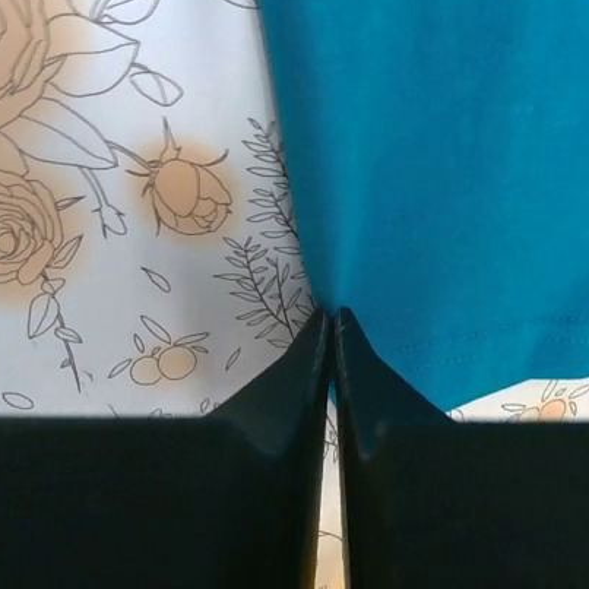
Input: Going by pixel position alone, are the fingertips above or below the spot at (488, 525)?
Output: The fingertips appear above the spot at (488, 525) in the picture.
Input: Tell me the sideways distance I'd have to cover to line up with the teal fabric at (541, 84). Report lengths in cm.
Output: Taken left-right from the claw, the teal fabric is located 5.1 centimetres right.
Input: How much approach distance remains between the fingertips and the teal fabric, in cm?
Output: Projected onto the approach axis, the distance from the fingertips to the teal fabric comes to 3.8 centimetres.
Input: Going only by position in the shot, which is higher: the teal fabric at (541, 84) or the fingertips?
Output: The teal fabric at (541, 84) is higher in the shot.
